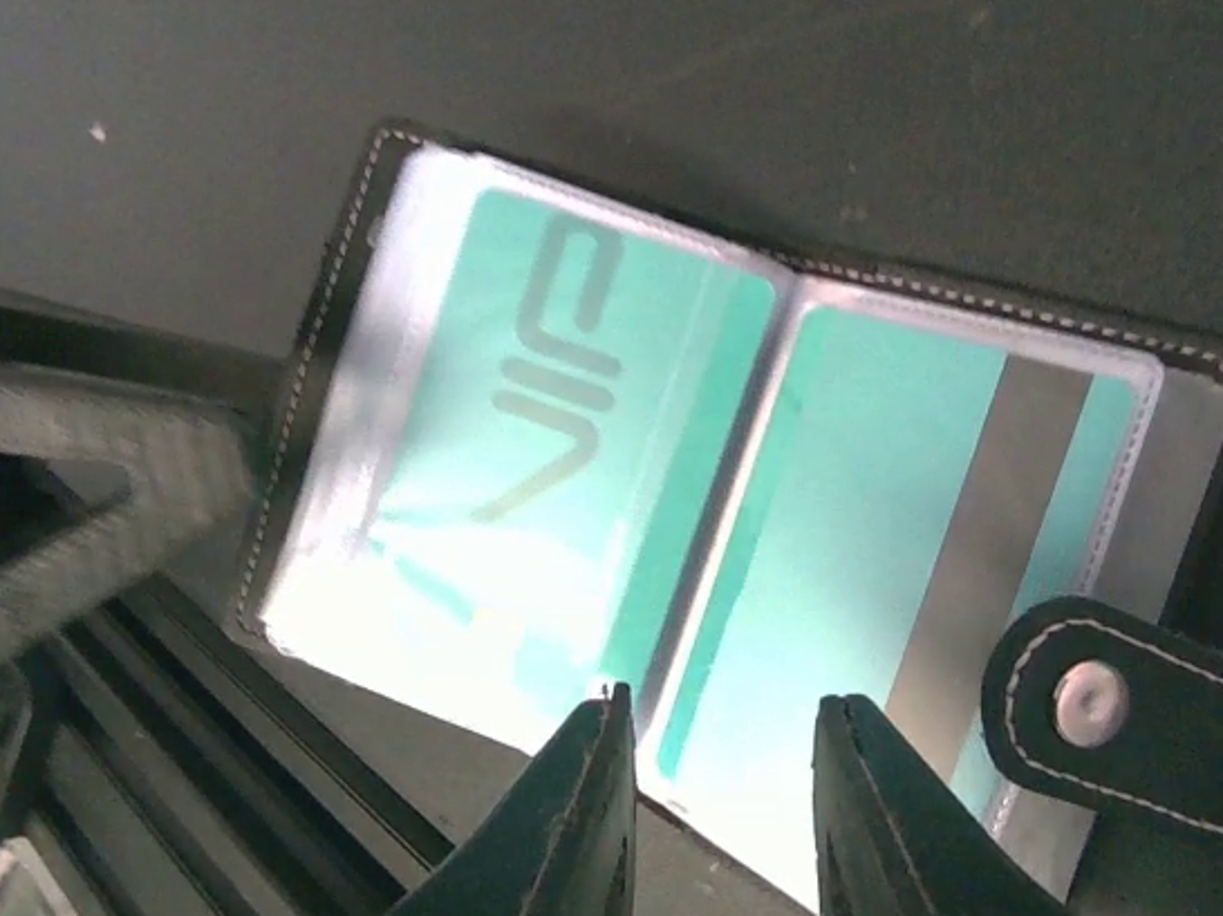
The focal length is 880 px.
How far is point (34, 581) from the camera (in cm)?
11.9
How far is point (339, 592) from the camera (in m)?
0.148
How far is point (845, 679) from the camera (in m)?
0.132
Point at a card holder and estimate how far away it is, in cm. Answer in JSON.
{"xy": [601, 444], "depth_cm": 14.5}
